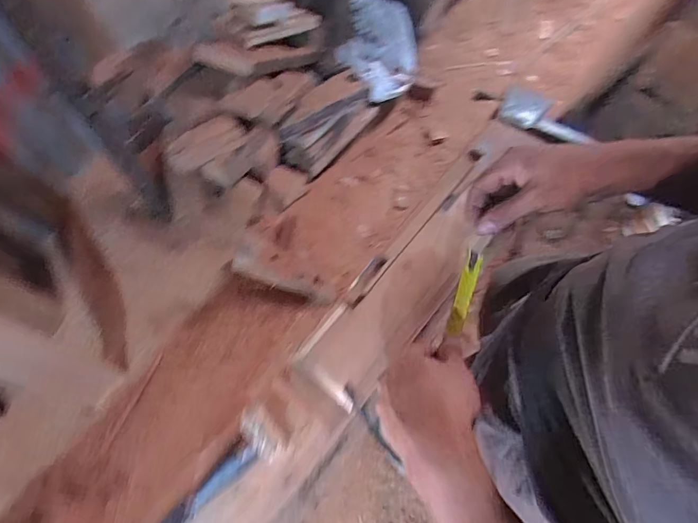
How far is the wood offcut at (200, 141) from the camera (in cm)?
111.5
